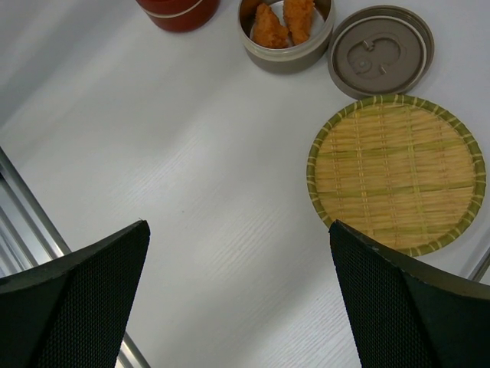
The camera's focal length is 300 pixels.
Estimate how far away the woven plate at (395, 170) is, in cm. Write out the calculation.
True span ≈ 17.8 cm
Opposite edges: (314, 140), (481, 200)
Apparent span = sqrt((481 - 314)^2 + (200 - 140)^2) = 177 px
Distance from the camera = focal length * true span / apparent span = 300 * 17.8 / 177 = 30.2 cm
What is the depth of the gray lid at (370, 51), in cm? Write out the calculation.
True span ≈ 11.7 cm
Opposite edges: (328, 57), (433, 44)
Apparent span = sqrt((433 - 328)^2 + (57 - 44)^2) = 106 px
Distance from the camera = focal length * true span / apparent span = 300 * 11.7 / 106 = 33.1 cm
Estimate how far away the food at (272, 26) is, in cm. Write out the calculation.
True span ≈ 4.1 cm
Opposite edges: (255, 23), (287, 29)
Apparent span = sqrt((287 - 255)^2 + (29 - 23)^2) = 33 px
Distance from the camera = focal length * true span / apparent span = 300 * 4.1 / 33 = 37.3 cm
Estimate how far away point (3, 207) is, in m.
0.450
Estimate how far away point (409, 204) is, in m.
0.319
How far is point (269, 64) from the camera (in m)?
0.369
